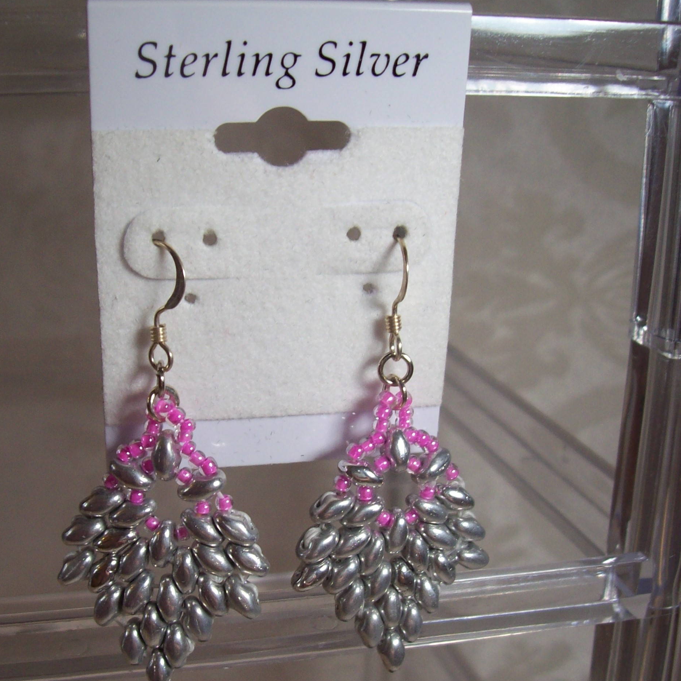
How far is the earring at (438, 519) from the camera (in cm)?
12.1
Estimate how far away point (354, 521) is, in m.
0.12
